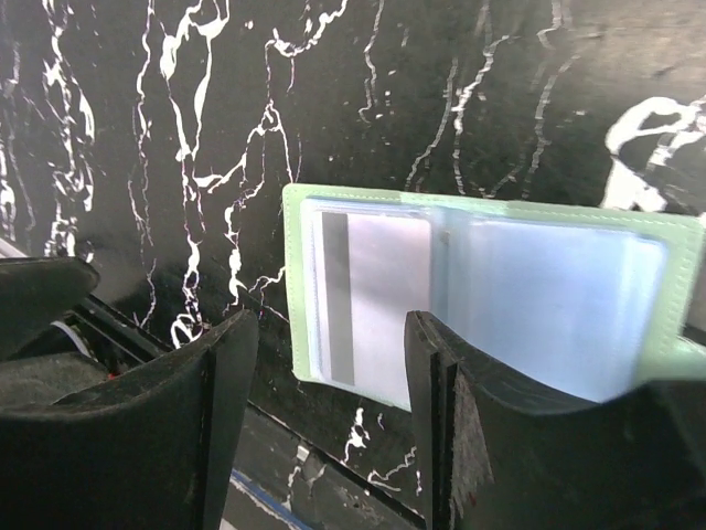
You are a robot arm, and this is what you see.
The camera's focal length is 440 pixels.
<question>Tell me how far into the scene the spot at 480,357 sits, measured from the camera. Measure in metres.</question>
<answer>0.098 m</answer>
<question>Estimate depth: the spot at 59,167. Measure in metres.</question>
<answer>0.305 m</answer>
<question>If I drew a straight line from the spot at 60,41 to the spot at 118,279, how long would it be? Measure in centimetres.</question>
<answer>15.4 cm</answer>
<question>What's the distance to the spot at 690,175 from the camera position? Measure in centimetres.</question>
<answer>13.1 cm</answer>
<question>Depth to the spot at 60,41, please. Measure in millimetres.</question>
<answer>263 mm</answer>
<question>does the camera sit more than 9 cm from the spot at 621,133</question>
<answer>Yes</answer>
